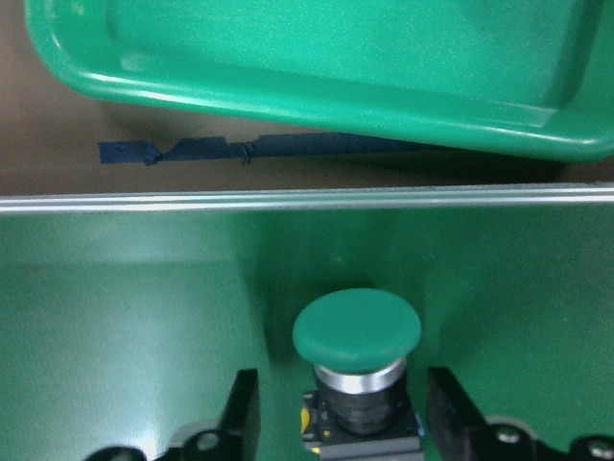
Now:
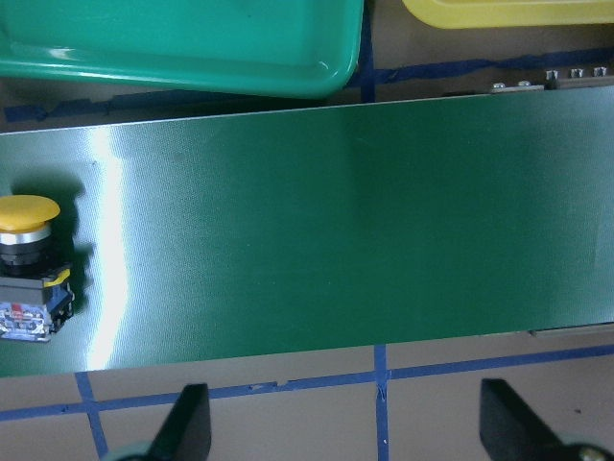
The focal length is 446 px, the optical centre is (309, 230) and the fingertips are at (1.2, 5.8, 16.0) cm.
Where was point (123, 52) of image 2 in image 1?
[284, 73]
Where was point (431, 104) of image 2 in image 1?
out of view
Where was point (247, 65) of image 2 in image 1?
[473, 104]
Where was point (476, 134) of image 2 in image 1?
out of view
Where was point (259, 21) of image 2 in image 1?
[497, 38]
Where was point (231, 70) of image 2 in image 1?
[455, 111]
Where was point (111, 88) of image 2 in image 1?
[259, 126]
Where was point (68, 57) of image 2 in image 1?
[206, 77]
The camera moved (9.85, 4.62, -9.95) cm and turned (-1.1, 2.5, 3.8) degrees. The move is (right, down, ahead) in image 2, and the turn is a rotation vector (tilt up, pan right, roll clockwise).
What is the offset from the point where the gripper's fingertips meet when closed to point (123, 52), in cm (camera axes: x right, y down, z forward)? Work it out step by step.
Same point in image 1: (284, 73)
Lens distortion: small
Without the rotation = (284, 73) rotated by (1.1, -2.5, -3.8) degrees = (253, 65)
Shift in x = 253 - 123 = 130 px
Pixels from centre = 253 - 309 = -56 px
Depth = (focal length * move right - pixels from centre * move ahead) / shift = (446 * 9.85 - (-56) * (-9.95)) / 130 = (4393.1 - 557.2) / 130 = 3835.9 / 130 = 29.5 cm
Right of the camera = (x - centre x) * depth / focal length = (123 - 309) * 29.5 / 446 = -12.3 cm
Down from the camera = (y - centre y) * depth / focal length = (52 - 230) * 29.5 / 446 = -11.8 cm
Offset = (right, down, depth) - fingertips = (-12.3, -11.8, 29.5) - (1.2, 5.8, 16.0) = (-13.5, -17.6, 13.5) cm
Between the fingers? no
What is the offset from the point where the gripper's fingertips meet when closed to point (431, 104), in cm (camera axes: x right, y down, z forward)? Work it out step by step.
Same point in image 1: out of view, so can't triangulate
Depth by eye ≈ 24.7 cm
Right of the camera = (x - centre x) * depth / focal length = (431 - 309) * 24.7 / 446 = 6.8 cm
Down from the camera = (y - centre y) * depth / focal length = (104 - 230) * 24.7 / 446 = -7.0 cm
Offset = (right, down, depth) - fingertips = (6.8, -7.0, 24.7) - (1.2, 5.8, 16.0) = (5.6, -12.8, 8.7) cm
Between the fingers? no
